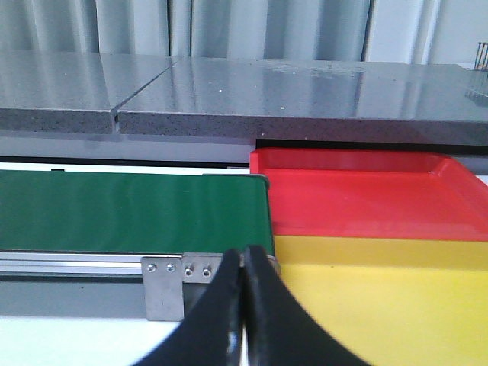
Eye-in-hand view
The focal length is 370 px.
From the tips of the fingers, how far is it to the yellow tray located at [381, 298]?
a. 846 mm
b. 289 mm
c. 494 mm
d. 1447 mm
b
